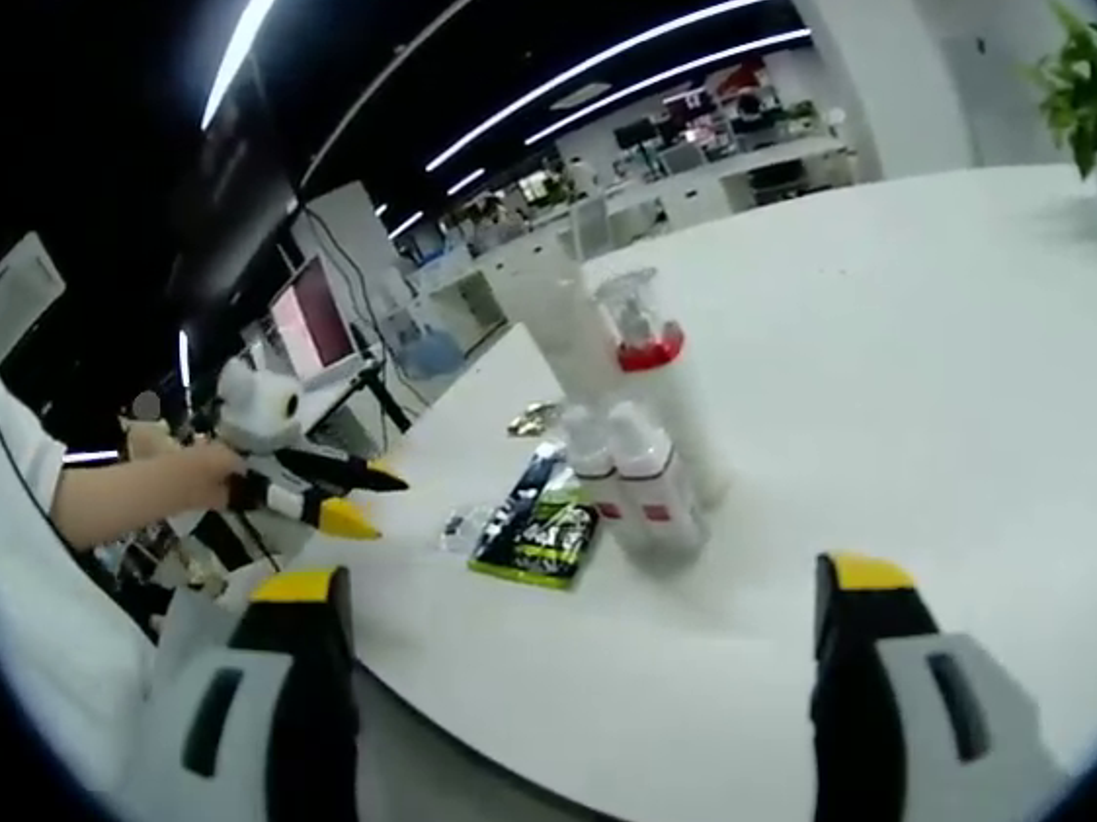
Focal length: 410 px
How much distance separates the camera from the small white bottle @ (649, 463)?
Depth: 21 cm.
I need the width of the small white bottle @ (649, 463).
I'd put it at 3 cm.
